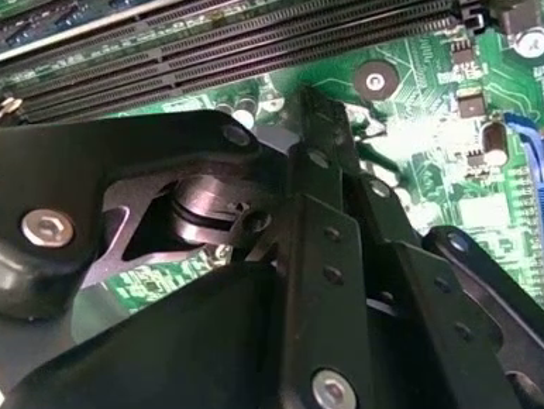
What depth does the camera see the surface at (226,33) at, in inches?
5.5 inches

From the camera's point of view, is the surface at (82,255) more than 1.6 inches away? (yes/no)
yes

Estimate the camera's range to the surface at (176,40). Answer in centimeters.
14.7 centimeters

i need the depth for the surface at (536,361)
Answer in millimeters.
101 millimeters

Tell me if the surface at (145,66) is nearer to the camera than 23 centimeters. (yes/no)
yes

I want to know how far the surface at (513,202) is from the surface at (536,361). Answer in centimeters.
7.4 centimeters

